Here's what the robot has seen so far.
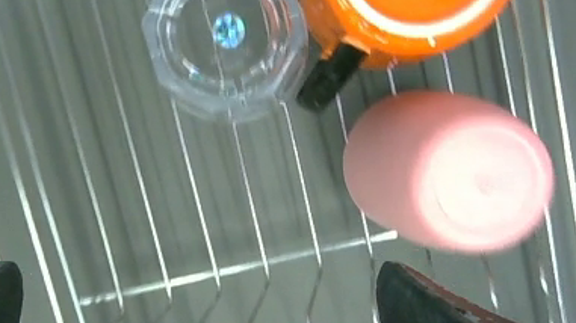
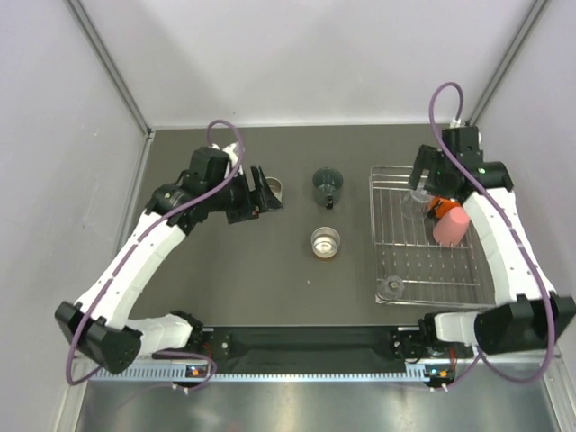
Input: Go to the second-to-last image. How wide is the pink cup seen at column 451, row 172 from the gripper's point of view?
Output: 6.2 cm
